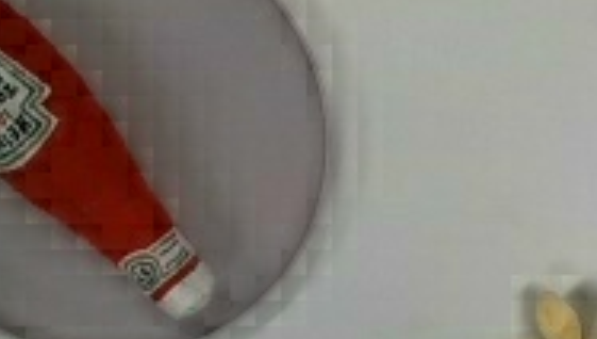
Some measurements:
How far from the camera would you say the spot at pixel (419,273) is?

56 centimeters

how far away is the spot at pixel (250,254) from the camera in this shot

57 centimeters

How far is it from the spot at pixel (419,273) over to the spot at pixel (250,254)?

10 centimeters

